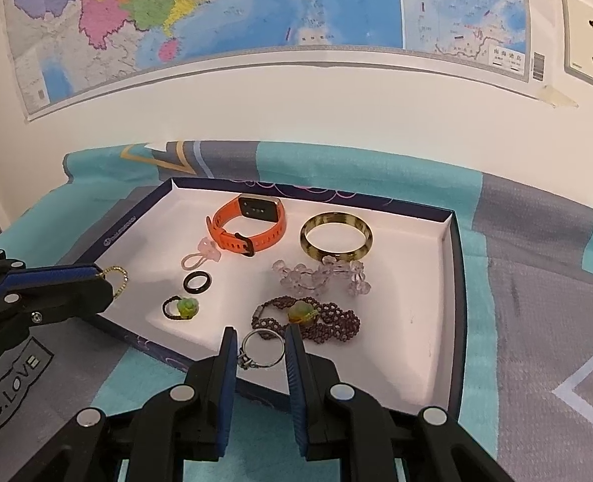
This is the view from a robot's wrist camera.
Relative to the camera, pixel (347, 331) sits at a depth of 18.6cm.
Looking through the camera, pixel (482, 213) is about 28.6cm away.
As for pixel (299, 176) and pixel (280, 375), the farther away is pixel (299, 176).
The camera sees pixel (58, 161) at a depth of 52.4cm.
In camera coordinates, pixel (295, 67) has a depth of 29.1cm.
